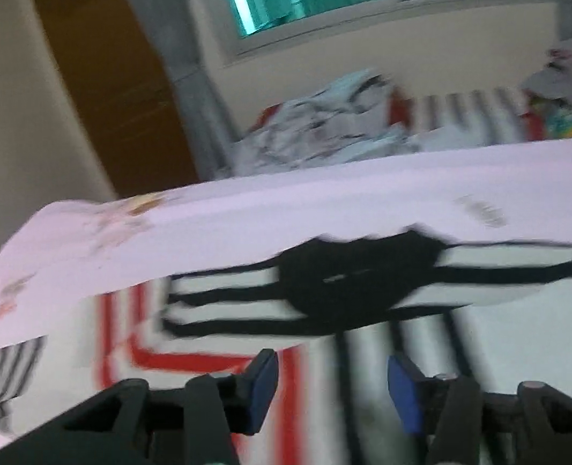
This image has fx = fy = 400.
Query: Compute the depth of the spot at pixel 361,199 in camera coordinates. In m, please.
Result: 0.42
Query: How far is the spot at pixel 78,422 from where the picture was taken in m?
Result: 0.07
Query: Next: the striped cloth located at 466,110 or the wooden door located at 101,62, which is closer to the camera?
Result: striped cloth
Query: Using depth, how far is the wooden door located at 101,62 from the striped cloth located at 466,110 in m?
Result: 1.96
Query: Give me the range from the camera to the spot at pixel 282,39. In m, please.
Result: 1.75
